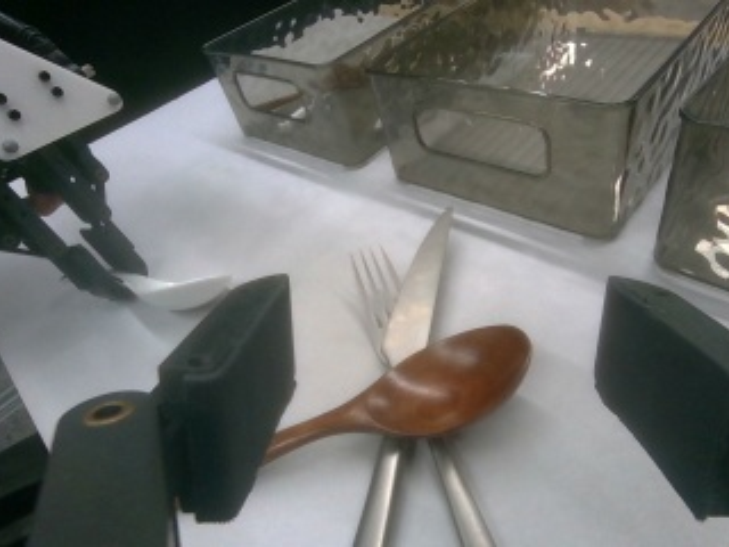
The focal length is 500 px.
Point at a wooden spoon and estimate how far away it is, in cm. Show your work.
Location: (431, 386)
Opposite edges: (385, 374), (416, 436)
Apparent size = sqrt((416 - 385)^2 + (436 - 374)^2) = 69 px
Physical size: about 2.6 cm
Distance = focal length * physical size / apparent size = 500 * 2.6 / 69 = 18.8 cm
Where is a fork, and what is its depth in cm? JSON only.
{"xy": [374, 283], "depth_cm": 26.8}
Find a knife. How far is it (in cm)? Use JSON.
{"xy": [420, 283], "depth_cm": 24.3}
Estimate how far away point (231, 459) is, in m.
0.069
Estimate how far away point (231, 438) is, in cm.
6.9
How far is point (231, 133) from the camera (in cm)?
44.3
